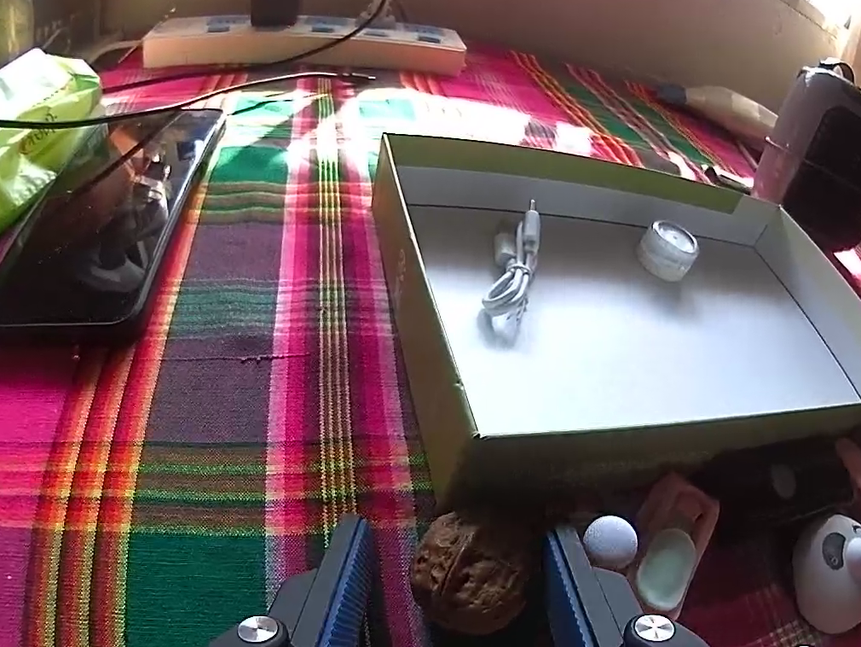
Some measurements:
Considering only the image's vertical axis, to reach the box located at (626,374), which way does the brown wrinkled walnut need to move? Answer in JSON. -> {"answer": "up"}
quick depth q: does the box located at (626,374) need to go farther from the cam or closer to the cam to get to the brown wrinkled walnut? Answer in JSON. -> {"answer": "closer"}
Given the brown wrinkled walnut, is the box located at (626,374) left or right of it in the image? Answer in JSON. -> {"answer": "right"}
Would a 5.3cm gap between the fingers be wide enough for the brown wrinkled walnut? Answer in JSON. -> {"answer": true}
